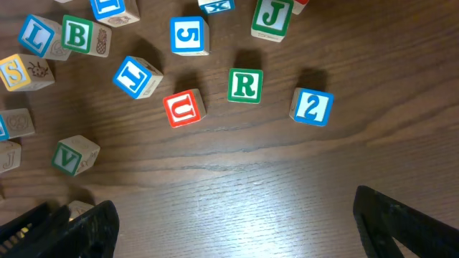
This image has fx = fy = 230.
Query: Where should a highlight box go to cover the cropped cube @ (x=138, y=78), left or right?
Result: Left
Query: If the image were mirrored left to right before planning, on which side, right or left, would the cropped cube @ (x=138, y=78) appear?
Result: Right
